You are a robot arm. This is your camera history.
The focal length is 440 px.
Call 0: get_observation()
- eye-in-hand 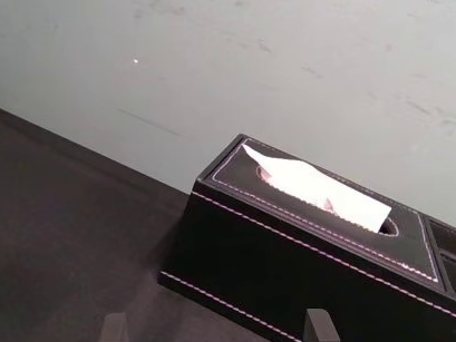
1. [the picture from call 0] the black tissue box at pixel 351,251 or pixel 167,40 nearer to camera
The black tissue box at pixel 351,251
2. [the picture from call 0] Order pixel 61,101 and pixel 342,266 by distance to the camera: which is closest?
Pixel 342,266
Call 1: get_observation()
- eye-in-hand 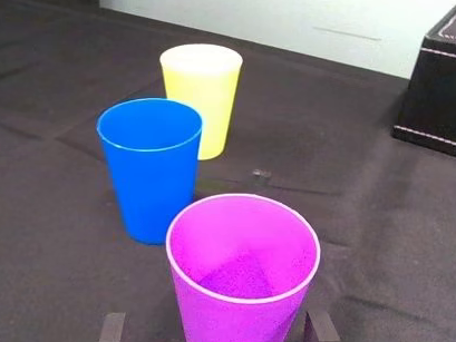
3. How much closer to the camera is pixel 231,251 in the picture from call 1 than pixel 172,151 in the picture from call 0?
517 millimetres
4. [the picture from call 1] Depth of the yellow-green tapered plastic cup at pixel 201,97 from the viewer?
Approximately 335 millimetres
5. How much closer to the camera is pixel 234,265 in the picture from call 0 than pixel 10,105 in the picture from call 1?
132 millimetres
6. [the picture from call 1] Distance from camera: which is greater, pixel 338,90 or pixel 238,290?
Pixel 338,90
